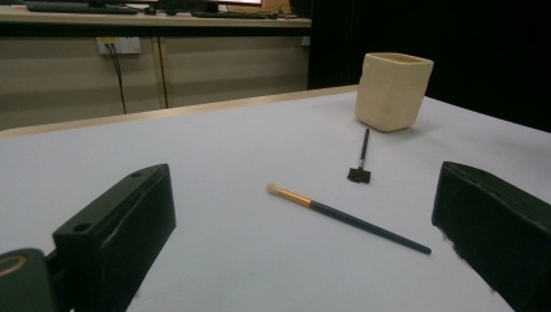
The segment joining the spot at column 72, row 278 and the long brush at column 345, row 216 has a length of 23.0 cm.
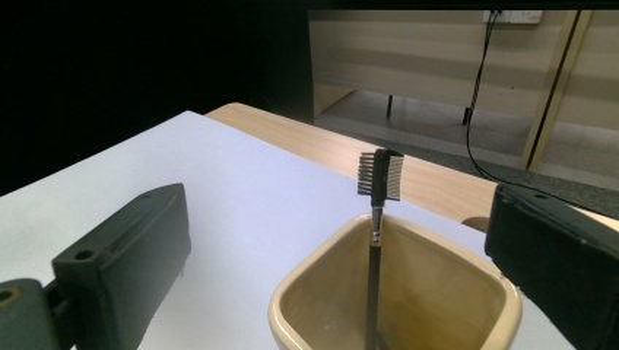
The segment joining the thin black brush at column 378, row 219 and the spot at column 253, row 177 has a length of 26.7 cm.
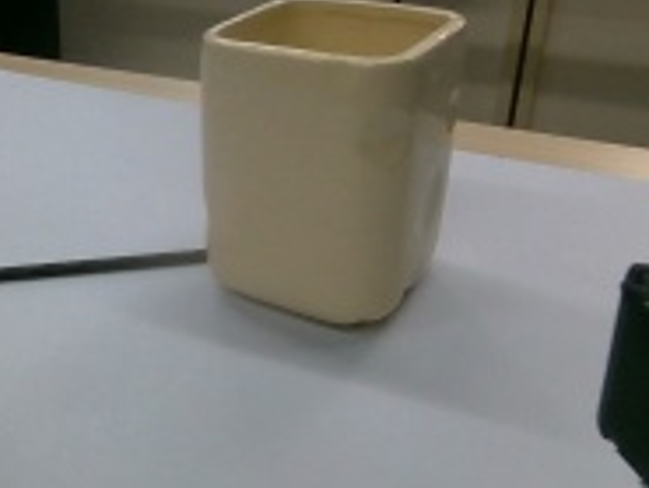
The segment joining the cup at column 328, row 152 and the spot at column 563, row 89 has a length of 137.2 cm.
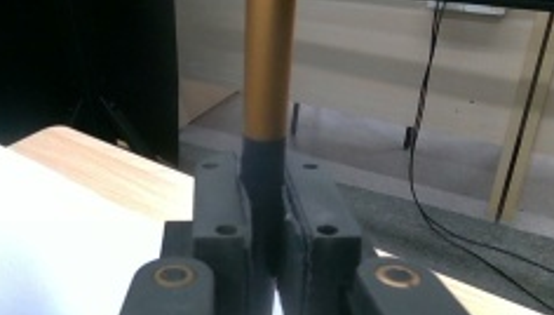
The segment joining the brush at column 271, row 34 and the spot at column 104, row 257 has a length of 38.6 cm.
